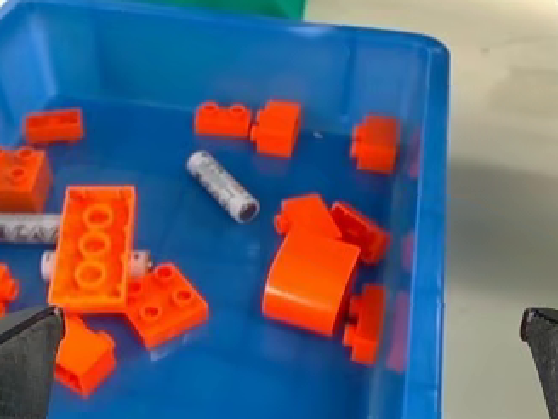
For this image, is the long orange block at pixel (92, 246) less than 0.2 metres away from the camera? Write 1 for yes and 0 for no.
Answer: 0
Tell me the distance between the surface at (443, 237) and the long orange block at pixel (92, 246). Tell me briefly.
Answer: The distance is about 0.134 metres.
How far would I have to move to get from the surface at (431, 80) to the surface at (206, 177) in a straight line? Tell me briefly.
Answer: It comes to 0.111 metres.
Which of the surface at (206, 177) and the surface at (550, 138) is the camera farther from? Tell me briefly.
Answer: The surface at (550, 138).
